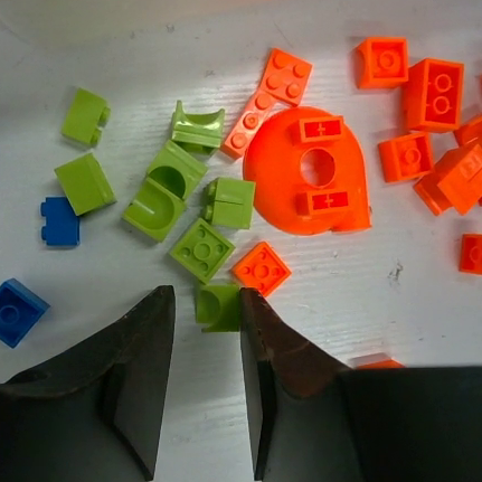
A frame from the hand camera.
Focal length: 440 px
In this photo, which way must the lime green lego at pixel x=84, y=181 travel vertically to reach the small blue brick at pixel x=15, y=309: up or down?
down

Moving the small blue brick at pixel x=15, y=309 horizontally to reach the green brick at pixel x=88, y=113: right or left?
right

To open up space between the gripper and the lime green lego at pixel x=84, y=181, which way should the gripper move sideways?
right

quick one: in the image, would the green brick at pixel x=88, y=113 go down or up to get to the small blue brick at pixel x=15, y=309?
down

